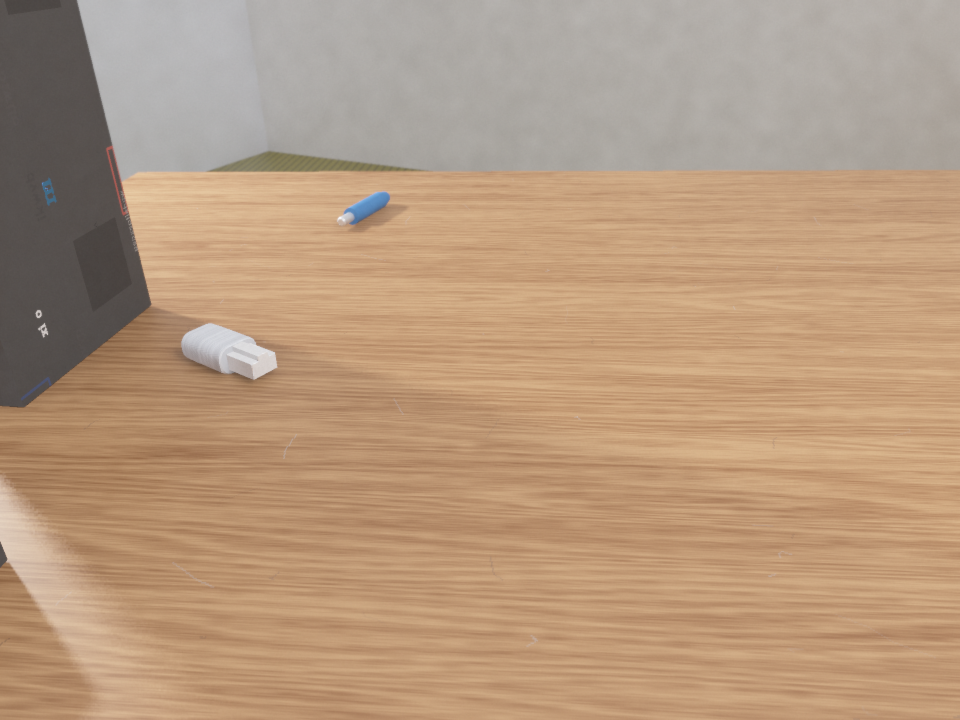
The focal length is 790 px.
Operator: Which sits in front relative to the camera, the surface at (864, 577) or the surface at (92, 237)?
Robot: The surface at (864, 577) is closer to the camera.
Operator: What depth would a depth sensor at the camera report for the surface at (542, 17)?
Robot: Close to 3295 millimetres.
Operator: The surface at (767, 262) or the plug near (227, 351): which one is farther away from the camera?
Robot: The surface at (767, 262) sits farther back.
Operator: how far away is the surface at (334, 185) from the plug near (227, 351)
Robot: Roughly 262 millimetres in a straight line.
